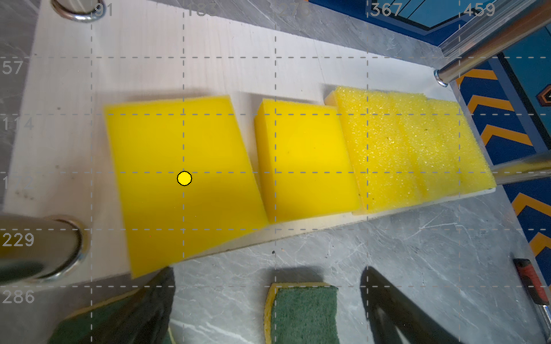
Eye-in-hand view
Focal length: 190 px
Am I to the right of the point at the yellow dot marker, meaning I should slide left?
yes
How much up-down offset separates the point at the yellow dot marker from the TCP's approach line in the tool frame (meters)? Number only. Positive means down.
-0.036
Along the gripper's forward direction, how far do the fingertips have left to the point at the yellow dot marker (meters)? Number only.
0.031
